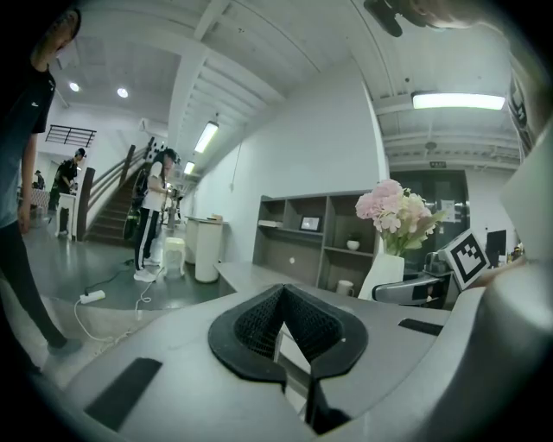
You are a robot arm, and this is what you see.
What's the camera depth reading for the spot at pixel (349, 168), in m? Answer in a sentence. The spot at pixel (349, 168) has a depth from the camera of 0.73 m.
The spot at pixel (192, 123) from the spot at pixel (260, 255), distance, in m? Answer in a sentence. Measured point to point, the spot at pixel (192, 123) and the spot at pixel (260, 255) are 3.00 m apart.
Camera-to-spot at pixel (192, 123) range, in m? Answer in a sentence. The camera sees the spot at pixel (192, 123) at a depth of 2.03 m.
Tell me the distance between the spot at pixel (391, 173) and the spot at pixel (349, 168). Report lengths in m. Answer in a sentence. A straight line from the spot at pixel (391, 173) to the spot at pixel (349, 168) would be 2.30 m long.
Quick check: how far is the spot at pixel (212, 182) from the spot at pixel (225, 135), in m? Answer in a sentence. A straight line from the spot at pixel (212, 182) to the spot at pixel (225, 135) would be 1.15 m long.
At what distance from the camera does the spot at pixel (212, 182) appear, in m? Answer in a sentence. Looking through the camera, the spot at pixel (212, 182) is about 2.96 m away.
